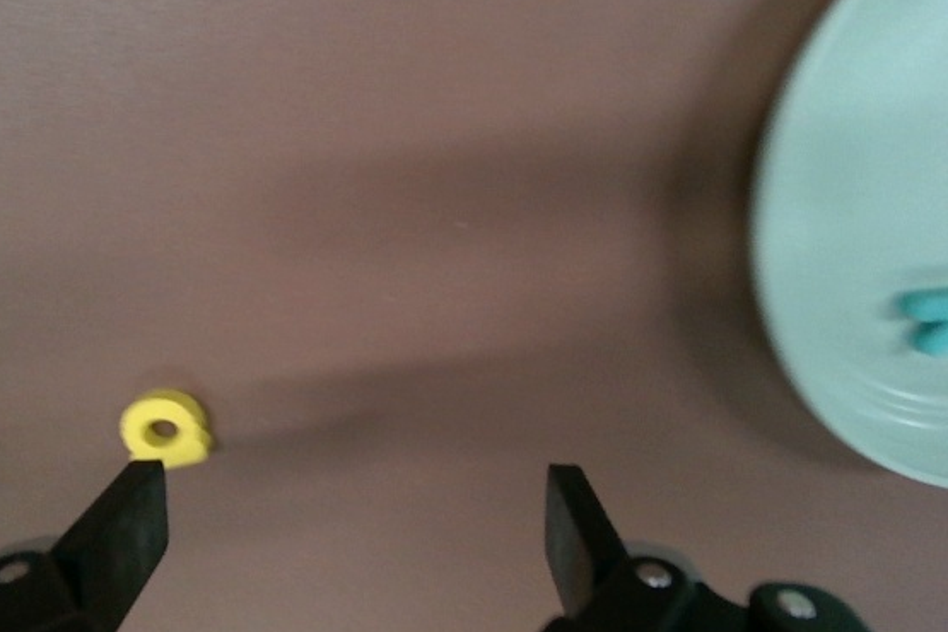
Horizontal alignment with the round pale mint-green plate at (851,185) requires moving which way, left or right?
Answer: right
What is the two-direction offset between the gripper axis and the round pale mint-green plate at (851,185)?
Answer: right 15.0 cm; up 7.2 cm
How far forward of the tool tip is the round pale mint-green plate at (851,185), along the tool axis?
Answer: ~4.7 cm
